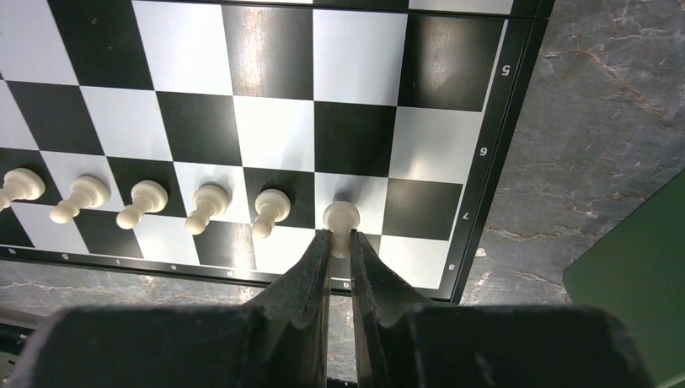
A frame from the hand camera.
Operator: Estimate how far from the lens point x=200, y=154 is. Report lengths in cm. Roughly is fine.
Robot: 16 centimeters.
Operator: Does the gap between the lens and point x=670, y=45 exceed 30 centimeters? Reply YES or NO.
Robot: NO.
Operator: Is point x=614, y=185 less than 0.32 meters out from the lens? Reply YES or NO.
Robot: YES.
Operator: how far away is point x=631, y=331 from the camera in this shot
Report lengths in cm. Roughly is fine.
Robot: 15 centimeters.
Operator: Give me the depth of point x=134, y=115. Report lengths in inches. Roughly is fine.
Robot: 6 inches.
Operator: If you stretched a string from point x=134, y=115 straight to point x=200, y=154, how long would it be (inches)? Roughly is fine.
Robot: 1 inch.
